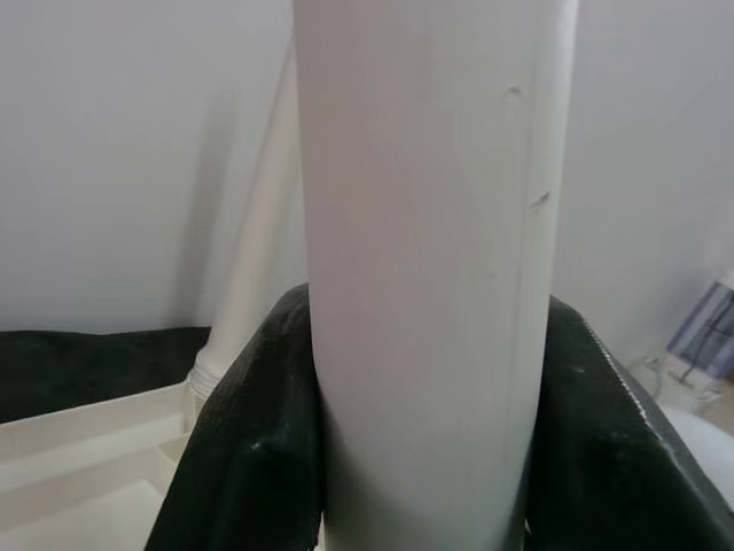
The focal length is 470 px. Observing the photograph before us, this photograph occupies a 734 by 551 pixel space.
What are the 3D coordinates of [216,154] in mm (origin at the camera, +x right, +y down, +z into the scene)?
(-142, -112, 423)

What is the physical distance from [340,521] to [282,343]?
0.088 feet

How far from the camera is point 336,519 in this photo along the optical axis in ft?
0.216

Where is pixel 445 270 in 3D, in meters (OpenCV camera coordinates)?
(0.009, -0.001, 0.055)

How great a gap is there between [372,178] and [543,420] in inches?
1.50

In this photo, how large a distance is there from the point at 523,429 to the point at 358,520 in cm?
2.6

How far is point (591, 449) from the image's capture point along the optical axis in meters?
0.054

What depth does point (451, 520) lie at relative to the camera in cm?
6.1

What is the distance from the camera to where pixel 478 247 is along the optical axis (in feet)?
0.180

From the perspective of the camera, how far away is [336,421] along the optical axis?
63mm

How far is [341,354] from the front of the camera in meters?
0.061

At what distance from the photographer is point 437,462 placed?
5.9 centimetres

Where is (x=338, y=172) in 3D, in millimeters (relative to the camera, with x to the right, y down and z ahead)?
(-4, -13, 58)

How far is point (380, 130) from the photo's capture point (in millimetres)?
55

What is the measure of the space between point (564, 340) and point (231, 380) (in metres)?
0.046

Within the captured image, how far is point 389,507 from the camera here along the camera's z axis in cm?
6.2
